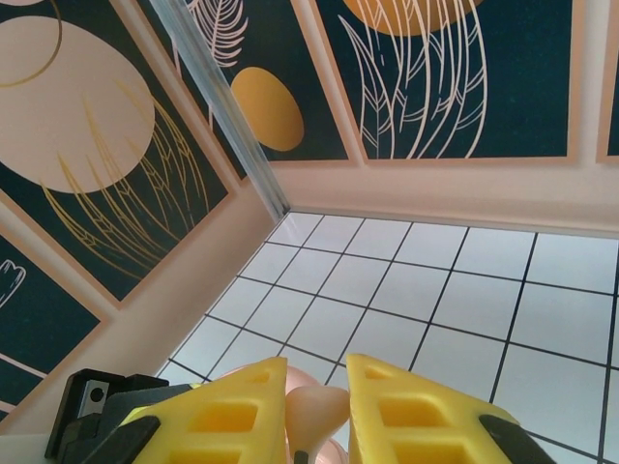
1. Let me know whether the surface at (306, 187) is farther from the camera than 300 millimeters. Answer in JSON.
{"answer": true}
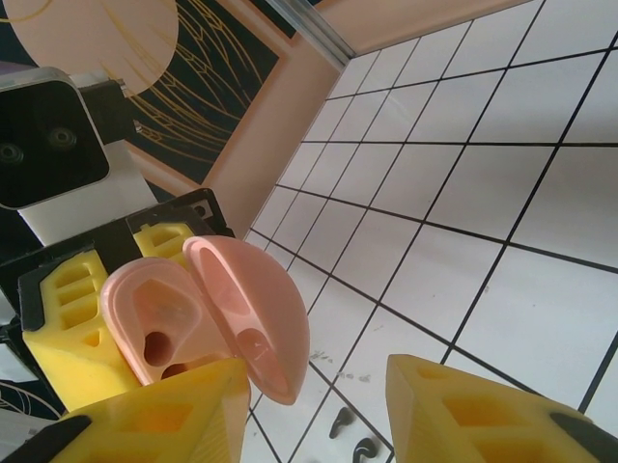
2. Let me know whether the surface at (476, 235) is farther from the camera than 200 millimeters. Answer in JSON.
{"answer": true}
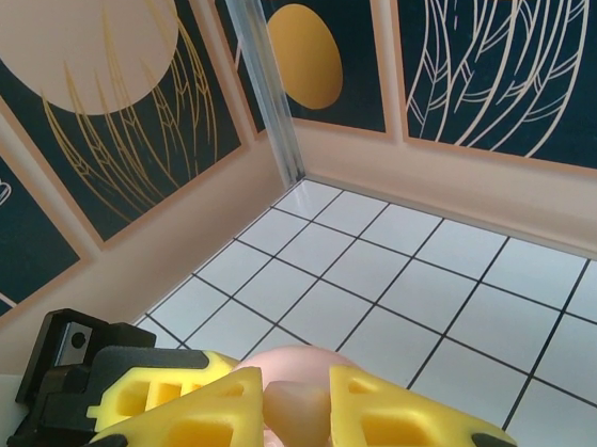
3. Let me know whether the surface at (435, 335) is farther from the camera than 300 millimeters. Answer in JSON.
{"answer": true}
